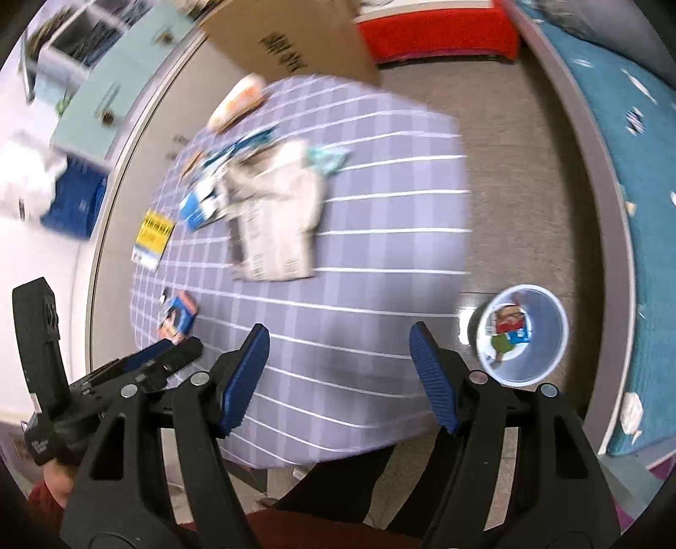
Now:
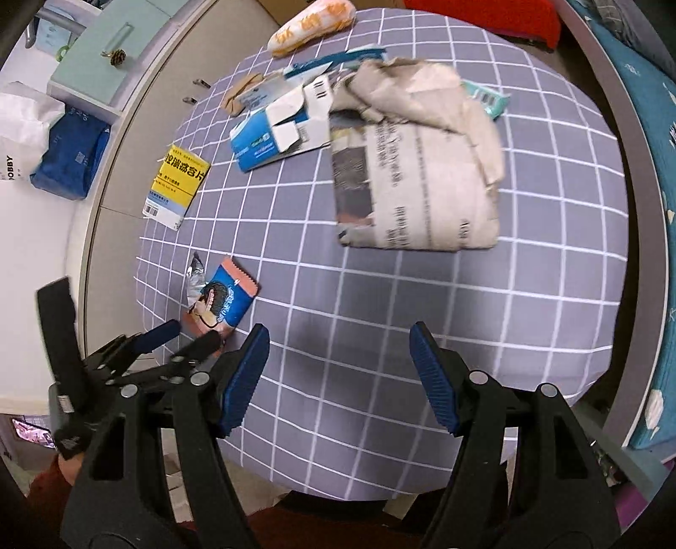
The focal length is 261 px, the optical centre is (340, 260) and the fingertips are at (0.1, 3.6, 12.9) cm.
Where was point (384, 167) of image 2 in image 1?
[250, 228]
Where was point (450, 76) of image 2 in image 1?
[297, 151]
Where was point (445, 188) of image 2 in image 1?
[280, 239]
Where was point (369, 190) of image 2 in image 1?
[244, 244]
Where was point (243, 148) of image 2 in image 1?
[189, 214]
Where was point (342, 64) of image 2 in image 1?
[239, 150]
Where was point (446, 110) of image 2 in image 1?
[283, 183]
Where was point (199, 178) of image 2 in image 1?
[168, 233]
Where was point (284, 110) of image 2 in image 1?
[205, 190]
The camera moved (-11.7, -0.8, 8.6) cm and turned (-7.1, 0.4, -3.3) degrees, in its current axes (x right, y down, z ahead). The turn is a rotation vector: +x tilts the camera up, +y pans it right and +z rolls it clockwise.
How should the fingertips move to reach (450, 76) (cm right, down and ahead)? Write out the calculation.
In image 1: (297, 151)
Lens distortion: too large to triangulate
Estimated depth ≈ 14.2 cm
Right of the camera ≈ 8.0 cm
Down from the camera ≈ -13.4 cm
Offset = (right, down, depth) − fingertips = (8.0, -13.4, 14.2) − (0.1, 3.6, 12.9) = (7.9, -17.0, 1.3) cm
Would closing now pinch that exact spot? no
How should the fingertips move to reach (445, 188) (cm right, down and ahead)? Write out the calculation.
In image 1: (280, 239)
Lens distortion: small
With the camera's turn undone = (280, 239) rotated by (7.1, -0.4, 3.3) degrees = (279, 202)
Parallax in x = 279 − 445 = -166 px
Pixels from centre = 279 − 340 = -61 px
Depth = (focal length × move right − pixels from centre × move ahead) ÷ parallax = (261 × (-11.7) − (-61) × 8.6) ÷ (-166) = (-3053.7 − (-524.6)) ÷ (-166) = -2529.1 ÷ (-166) = 15.2 cm
Right of the camera ≈ 6.7 cm
Down from the camera ≈ -4.6 cm
Offset = (right, down, depth) − fingertips = (6.7, -4.6, 15.2) − (0.1, 3.6, 12.9) = (6.6, -8.2, 2.3) cm
Would closing now pinch that exact spot? no
